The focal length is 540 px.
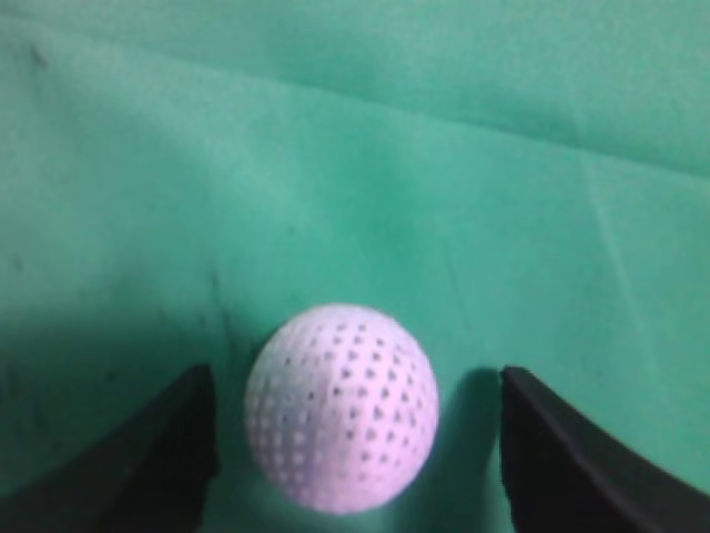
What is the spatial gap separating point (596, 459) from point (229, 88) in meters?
0.105

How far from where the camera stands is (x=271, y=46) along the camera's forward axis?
125 mm

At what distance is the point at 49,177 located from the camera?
0.133 m

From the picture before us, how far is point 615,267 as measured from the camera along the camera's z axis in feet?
0.425

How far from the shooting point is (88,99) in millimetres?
130

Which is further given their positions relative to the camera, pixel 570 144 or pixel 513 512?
pixel 570 144

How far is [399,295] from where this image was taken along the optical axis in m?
0.133

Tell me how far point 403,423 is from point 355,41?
0.083 meters

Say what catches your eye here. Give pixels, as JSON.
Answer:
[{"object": "white dimpled ball", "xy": [341, 422]}]

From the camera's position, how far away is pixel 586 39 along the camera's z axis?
0.121 meters

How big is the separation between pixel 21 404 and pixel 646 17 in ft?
0.575

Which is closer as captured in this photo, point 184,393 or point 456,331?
point 184,393

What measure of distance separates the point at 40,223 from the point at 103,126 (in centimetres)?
3.0

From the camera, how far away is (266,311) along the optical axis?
13.5 cm

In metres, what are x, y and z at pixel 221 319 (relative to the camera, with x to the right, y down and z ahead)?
(-0.034, 0.018, 0.136)

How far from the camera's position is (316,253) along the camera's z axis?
0.436 feet

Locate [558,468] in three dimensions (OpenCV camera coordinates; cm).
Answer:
(2.8, 3.1, 7.8)
